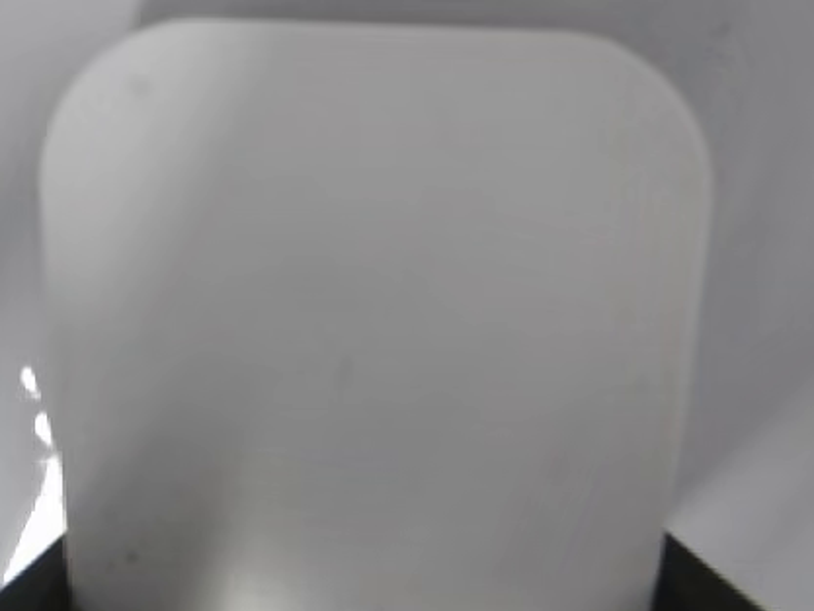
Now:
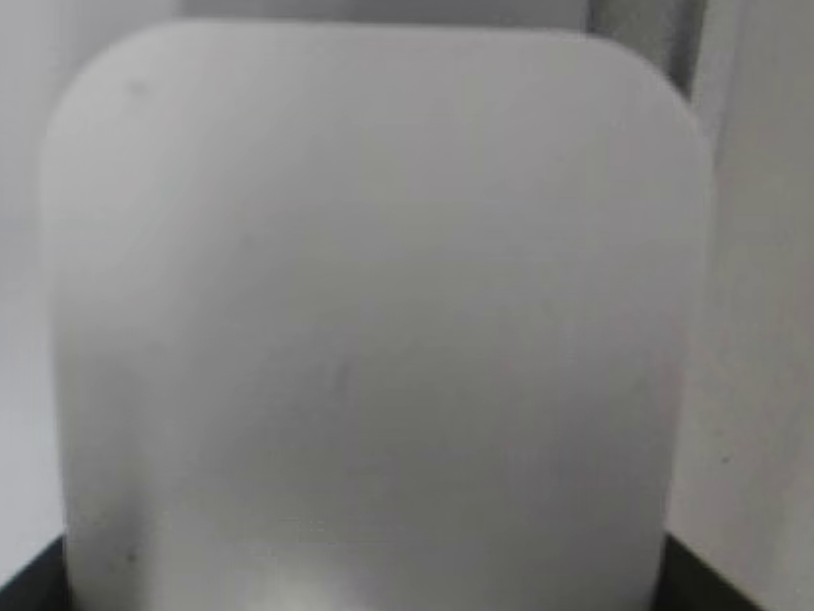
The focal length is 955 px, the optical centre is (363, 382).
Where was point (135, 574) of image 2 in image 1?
moved
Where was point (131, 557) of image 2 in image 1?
moved
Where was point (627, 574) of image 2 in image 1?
moved
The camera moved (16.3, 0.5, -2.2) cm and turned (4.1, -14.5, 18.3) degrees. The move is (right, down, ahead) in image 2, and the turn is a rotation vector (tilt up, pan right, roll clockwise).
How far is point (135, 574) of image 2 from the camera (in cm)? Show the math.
In image 1: it moved, so can't triangulate
Depth by eye ≈ 9.8 cm
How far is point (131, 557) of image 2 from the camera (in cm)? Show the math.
In image 1: it moved, so can't triangulate
Depth by eye ≈ 9.7 cm
